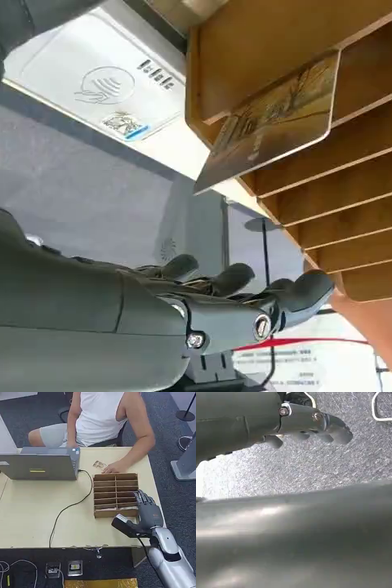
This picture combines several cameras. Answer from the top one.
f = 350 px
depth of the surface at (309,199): 195 mm
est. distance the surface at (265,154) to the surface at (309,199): 95 mm
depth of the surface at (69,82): 205 mm
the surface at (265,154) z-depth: 111 mm
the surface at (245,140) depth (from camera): 130 mm
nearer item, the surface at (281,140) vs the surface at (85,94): The surface at (281,140)
